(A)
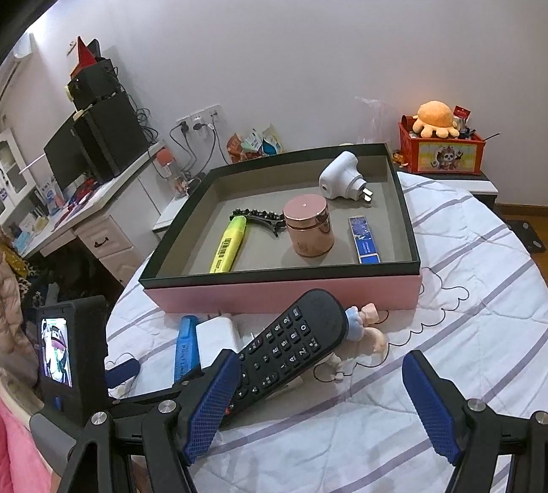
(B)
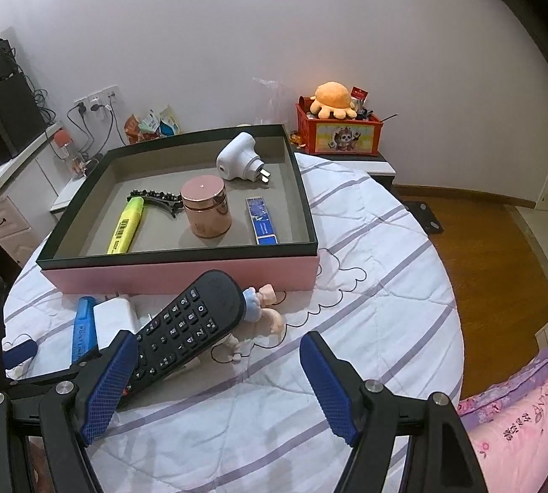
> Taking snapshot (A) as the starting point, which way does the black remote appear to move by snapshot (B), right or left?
Left.
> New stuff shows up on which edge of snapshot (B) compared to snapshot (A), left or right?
Right.
